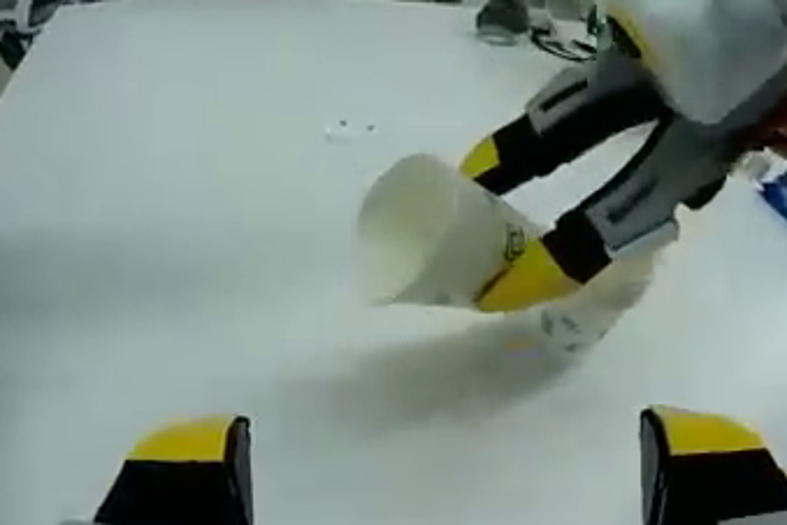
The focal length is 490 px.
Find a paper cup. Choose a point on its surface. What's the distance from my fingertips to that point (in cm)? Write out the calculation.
Where the fingertips would meet: pixel (431, 380), depth: about 12.4 cm
Paper cup: pixel (437, 235), depth: about 20.0 cm
Forward = object depth - fingertip depth = 20.0 - 12.4 = 7.6 cm
Right of the fingertips: about 0.1 cm
Down from the fingertips: about -3.2 cm
Distance = sqrt(forward^2 + right^2 + down^2) = sqrt(7.6^2 + 0.1^2 + (-3.2)^2) = 8.2 cm
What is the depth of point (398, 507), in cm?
25.7
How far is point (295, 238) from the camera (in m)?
0.427
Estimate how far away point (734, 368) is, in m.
0.409
